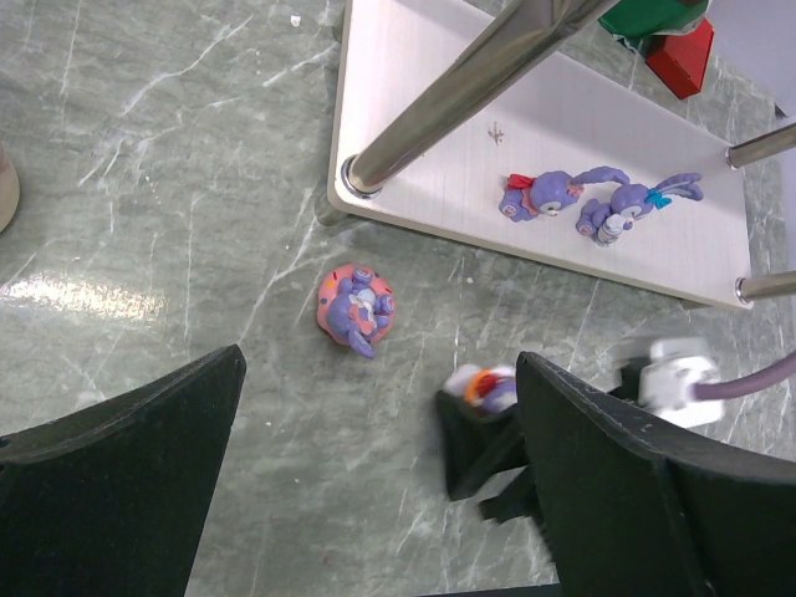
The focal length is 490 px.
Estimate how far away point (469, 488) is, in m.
0.301
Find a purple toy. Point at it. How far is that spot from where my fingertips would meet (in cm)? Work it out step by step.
Where the fingertips would meet: pixel (376, 359), depth ≈ 14.9 cm
Purple toy: pixel (549, 193), depth ≈ 34.1 cm
Ahead = object depth - fingertip depth = 34.1 - 14.9 = 19.2 cm
Right of the fingertips ≈ 11.3 cm
Down from the fingertips ≈ -9.4 cm
Straight-line distance = √(ahead² + right² + down²) = √(19.2² + 11.3² + (-9.4)²) = 24.2 cm
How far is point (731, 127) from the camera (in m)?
0.710
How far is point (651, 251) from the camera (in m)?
0.461
